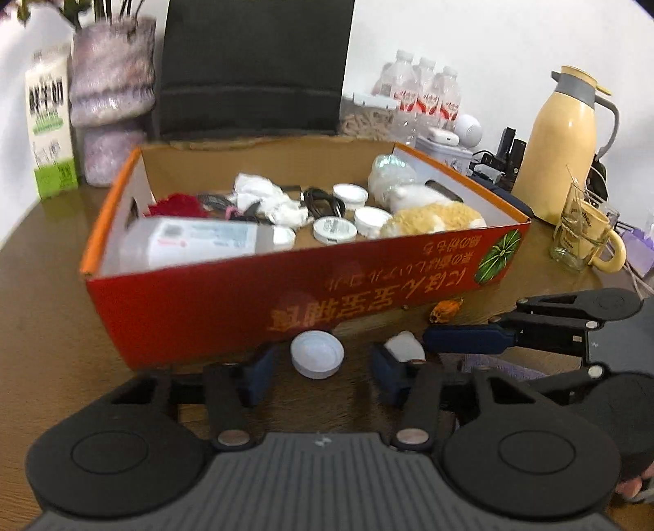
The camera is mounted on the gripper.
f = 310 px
Question: Estimate the camera's range to point (537, 56).
Answer: 53.3 centimeters

Question: Which has the larger depth value, point (286, 472) or point (466, 248)?
Answer: point (466, 248)

Question: How far does the camera sit from point (561, 131)?
Answer: 36.5 centimeters

